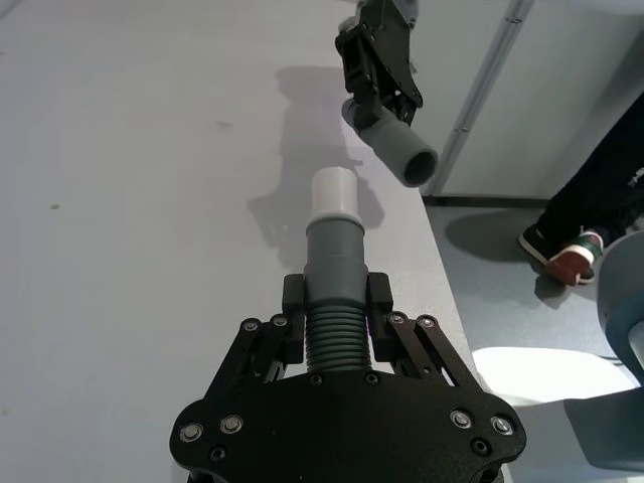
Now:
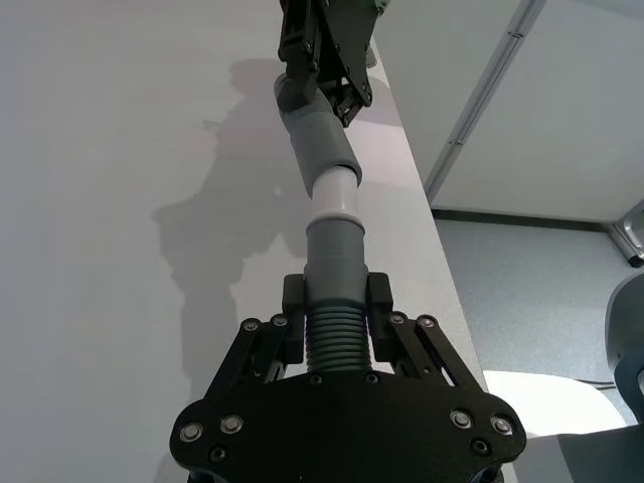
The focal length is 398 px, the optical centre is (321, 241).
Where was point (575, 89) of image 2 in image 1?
[577, 69]
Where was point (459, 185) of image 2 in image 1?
[467, 172]
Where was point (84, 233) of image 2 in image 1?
[125, 221]
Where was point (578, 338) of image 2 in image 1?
[594, 316]
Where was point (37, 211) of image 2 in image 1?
[87, 205]
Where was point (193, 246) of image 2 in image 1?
[214, 228]
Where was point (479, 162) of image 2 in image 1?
[486, 148]
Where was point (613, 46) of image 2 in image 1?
[613, 24]
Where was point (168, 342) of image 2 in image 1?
[198, 302]
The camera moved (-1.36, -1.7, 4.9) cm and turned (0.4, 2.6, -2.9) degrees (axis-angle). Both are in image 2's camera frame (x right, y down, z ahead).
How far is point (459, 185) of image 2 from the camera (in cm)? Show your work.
Match in image 1: (467, 172)
Lens distortion: small
Without the rotation = (467, 172) rotated by (-0.4, -2.6, 2.9) degrees = (450, 183)
Shift in x = 450 - 459 = -9 px, too small to triangulate
Depth by eye ≈ 144.9 cm
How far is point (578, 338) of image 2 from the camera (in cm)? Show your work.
Match in image 1: (594, 316)
Lens distortion: small
Without the rotation = (594, 316) rotated by (-0.4, -2.6, 2.9) degrees = (565, 330)
Shift in x = 565 - 578 = -13 px
Pixels from centre = 565 - 321 = 244 px
Depth = (focal length * move right - pixels from centre * move ahead) / shift = (398 * (-1.36) - 244 * 4.9) / (-13) = (-541.28 - 1195.6) / (-13) = -1736.88 / (-13) = 133.6 cm
